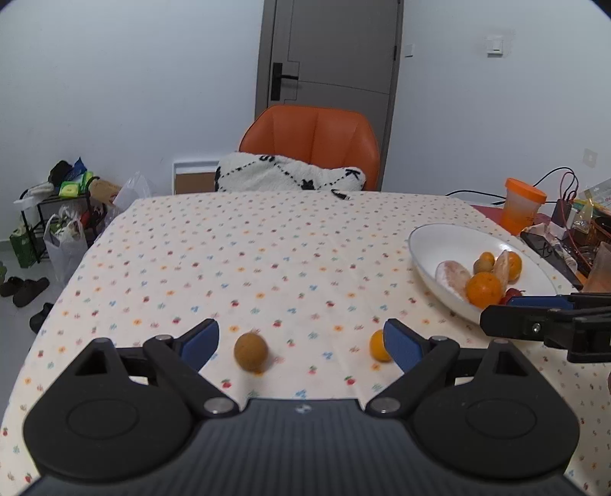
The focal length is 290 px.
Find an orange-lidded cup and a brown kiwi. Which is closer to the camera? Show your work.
Orange-lidded cup: at (521, 206), depth ≈ 44.7 cm
Brown kiwi: at (250, 352), depth ≈ 18.5 cm
Comparison: 18.5 < 44.7
Closer to the camera: brown kiwi
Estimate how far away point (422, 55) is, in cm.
123.6
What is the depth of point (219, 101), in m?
1.42
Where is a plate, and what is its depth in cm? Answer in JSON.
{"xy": [431, 240], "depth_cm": 34.3}
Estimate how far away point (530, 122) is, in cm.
71.7
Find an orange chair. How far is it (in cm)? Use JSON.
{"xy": [311, 143], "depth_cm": 95.6}
